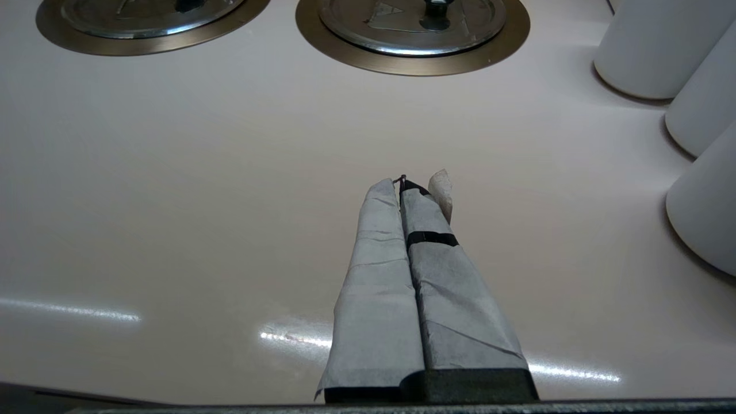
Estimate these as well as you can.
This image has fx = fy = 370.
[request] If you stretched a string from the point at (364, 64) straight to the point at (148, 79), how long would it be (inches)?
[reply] Roughly 9.7 in.
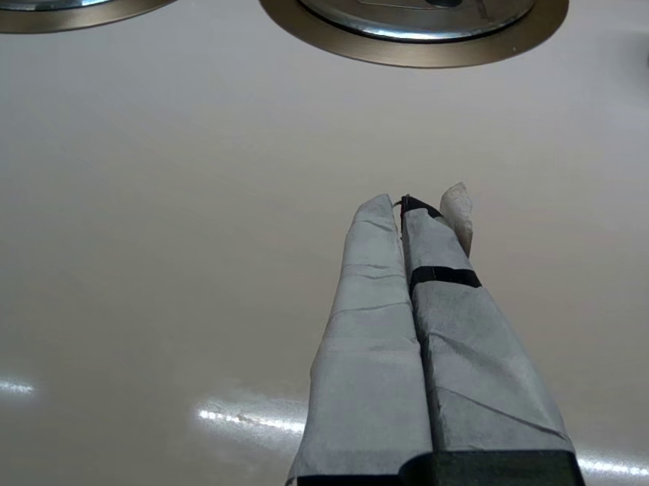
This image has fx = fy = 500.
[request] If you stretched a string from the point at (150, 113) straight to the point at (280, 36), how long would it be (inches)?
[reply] Roughly 5.5 in.
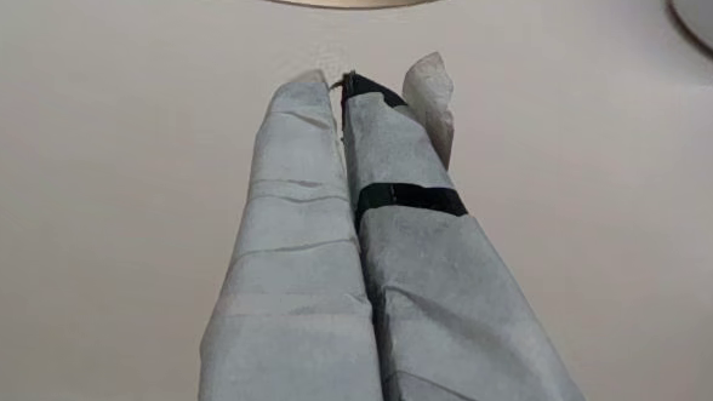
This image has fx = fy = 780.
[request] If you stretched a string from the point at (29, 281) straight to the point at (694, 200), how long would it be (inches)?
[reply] Roughly 12.4 in.
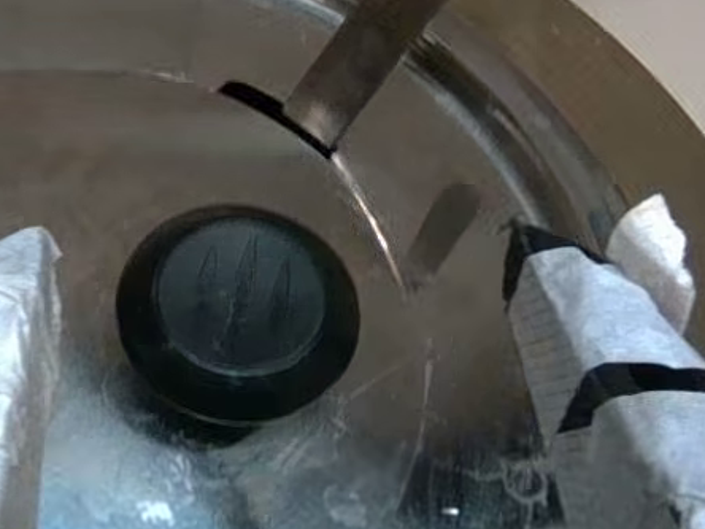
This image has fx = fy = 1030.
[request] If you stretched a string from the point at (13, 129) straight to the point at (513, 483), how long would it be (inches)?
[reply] Roughly 4.8 in.
